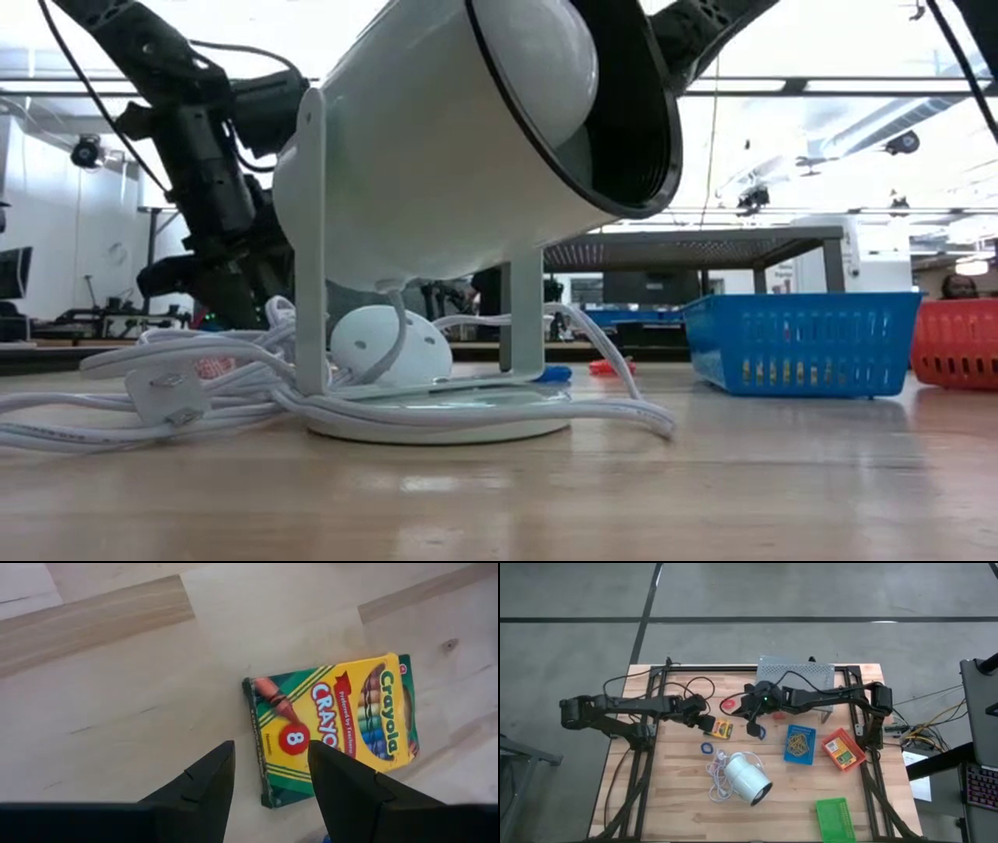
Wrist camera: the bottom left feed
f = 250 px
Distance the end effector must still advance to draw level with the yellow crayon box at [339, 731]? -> around 3.1cm
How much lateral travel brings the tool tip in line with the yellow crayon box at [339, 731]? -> right by 3.9cm
